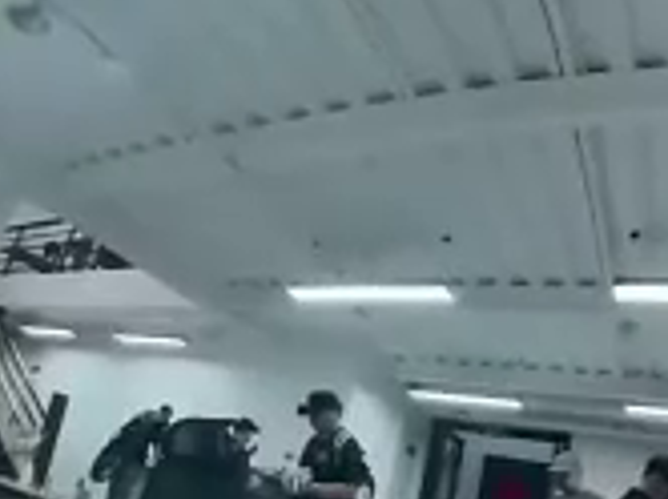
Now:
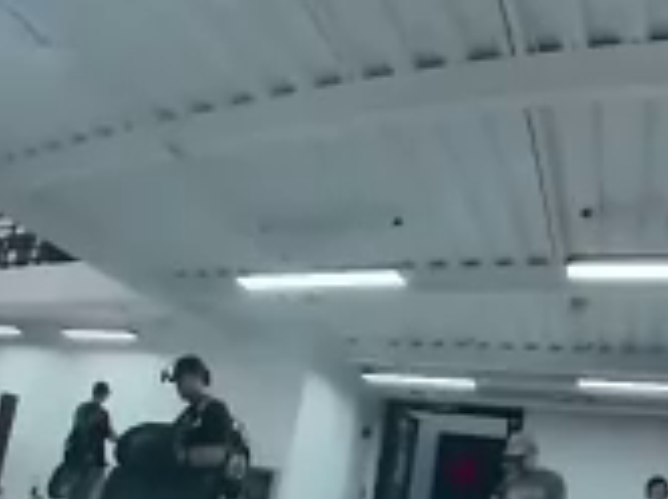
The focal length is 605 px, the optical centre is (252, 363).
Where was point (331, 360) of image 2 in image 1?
[379, 375]
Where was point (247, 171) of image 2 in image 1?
[301, 184]
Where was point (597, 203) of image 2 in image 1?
[645, 225]
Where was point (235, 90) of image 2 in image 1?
[291, 105]
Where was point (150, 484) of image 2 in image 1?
[193, 474]
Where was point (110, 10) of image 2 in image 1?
[173, 25]
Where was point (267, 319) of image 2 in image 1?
[316, 332]
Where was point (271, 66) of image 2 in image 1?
[326, 83]
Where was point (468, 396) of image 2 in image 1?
[515, 418]
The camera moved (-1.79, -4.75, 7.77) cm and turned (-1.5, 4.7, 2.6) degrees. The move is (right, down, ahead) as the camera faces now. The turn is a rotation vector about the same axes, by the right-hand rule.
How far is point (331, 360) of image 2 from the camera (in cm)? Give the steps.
Same point in image 1: (379, 375)
Lens distortion: small
Corrected for the turn = (379, 375) rotated by (1.5, -4.7, -2.6) degrees = (328, 355)
Shift in y = 355 - 360 = -5 px, too small to triangulate
Estimated depth: about 508.3 cm
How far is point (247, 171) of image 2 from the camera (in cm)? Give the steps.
Same point in image 1: (301, 184)
Lens distortion: small
Corrected for the turn = (301, 184) rotated by (1.5, -4.7, -2.6) degrees = (243, 166)
Shift in y = 166 - 171 = -5 px, too small to triangulate
Estimated depth: about 354.7 cm
